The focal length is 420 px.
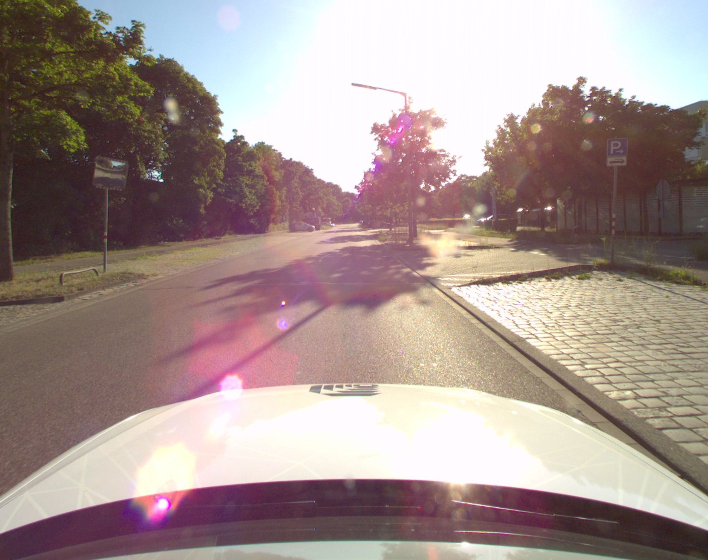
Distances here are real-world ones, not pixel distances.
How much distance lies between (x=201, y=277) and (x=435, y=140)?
2287 centimetres

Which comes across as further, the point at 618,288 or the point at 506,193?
the point at 506,193

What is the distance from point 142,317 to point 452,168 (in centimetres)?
2733

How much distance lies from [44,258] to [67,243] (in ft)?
10.1

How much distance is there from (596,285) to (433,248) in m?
11.3

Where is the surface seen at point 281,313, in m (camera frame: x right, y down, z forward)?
(-1.21, 0.52, 7.07)

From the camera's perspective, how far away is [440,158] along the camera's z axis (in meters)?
31.9

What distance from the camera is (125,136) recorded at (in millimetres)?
18823

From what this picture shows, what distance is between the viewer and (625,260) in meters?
12.1

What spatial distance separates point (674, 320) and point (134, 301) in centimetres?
931

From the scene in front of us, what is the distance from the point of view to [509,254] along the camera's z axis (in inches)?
609

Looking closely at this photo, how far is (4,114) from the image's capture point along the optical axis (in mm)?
9142

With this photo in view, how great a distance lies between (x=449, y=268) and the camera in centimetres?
1280

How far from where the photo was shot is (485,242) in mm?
22256

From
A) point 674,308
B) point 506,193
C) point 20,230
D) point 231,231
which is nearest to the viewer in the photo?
point 674,308

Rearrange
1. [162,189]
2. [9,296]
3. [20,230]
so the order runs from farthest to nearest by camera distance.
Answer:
[162,189], [20,230], [9,296]

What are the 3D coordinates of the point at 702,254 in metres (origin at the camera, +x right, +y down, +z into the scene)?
(9.21, -0.71, 11.56)

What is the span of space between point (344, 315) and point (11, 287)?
7914mm

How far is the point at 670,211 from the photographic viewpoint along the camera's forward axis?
19046 mm

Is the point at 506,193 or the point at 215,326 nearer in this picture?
the point at 215,326

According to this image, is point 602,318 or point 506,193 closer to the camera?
point 602,318

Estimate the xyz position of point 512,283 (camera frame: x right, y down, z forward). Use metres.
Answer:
(3.48, 0.04, 9.56)

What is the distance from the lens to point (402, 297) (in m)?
8.29
